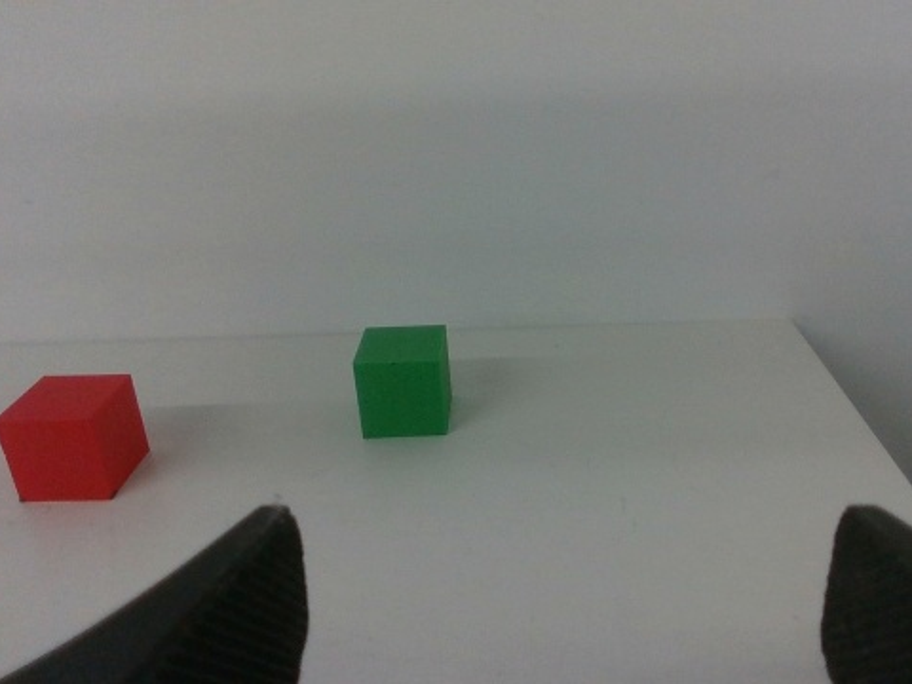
gripper to the green cube: go left or go right?
Options: right | left
Answer:
left
